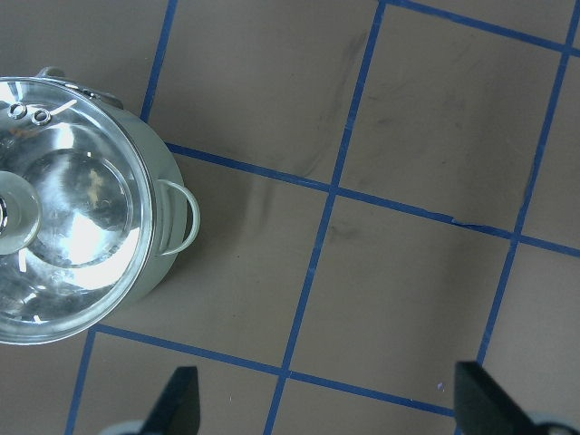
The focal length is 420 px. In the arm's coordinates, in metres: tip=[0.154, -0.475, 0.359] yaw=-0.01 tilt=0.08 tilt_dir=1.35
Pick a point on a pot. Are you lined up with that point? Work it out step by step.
Pot: pixel (95, 199)
Going straight down, the gripper lands at: (298, 261)
Gap right in the picture ≈ -0.203 m
Gap up in the picture ≈ 0.077 m
Picture right, in the arm's axes = (cos(yaw), sin(yaw)) = (cos(-0.01), sin(-0.01)) = (1.000, -0.010)
Picture up, in the arm's axes = (-sin(yaw), cos(yaw)) = (0.010, 1.000)
Move = gap right · picture right + gap up · picture up = -0.203 · (1.000, -0.010) + 0.077 · (0.010, 1.000) = (-0.202, 0.079) m
Target = tip + move = (0.154, -0.475) + (-0.202, 0.079) = (-0.048, -0.396) m
Distance to move = √((-0.202)² + 0.079²) = 0.217 m
Lined up (within 0.02 m)? 0.217 ≥ 0.02, so no
